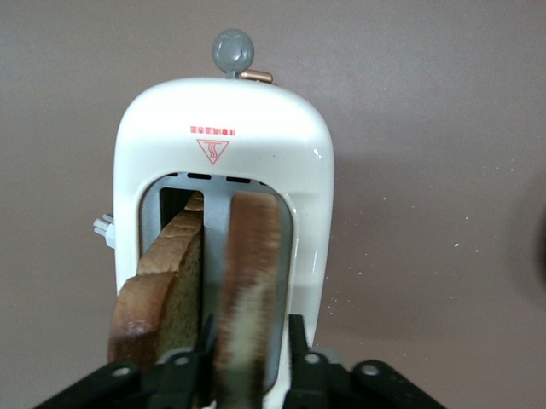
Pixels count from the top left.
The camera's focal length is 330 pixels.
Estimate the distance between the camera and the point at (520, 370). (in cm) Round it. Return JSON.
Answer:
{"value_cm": 38}
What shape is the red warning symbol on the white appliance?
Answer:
A triangle pointing down
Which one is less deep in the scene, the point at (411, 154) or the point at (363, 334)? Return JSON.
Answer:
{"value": "point at (411, 154)"}
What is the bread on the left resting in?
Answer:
A slot of the white toaster
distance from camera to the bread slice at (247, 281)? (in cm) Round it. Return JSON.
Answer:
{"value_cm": 11}
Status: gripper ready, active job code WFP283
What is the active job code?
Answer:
The active job code is WFP283.
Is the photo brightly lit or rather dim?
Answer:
Rather dim
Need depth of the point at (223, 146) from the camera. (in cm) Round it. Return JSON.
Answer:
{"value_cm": 17}
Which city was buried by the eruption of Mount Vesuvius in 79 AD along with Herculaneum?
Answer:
Pompeii was buried by the eruption along with Herculaneum.
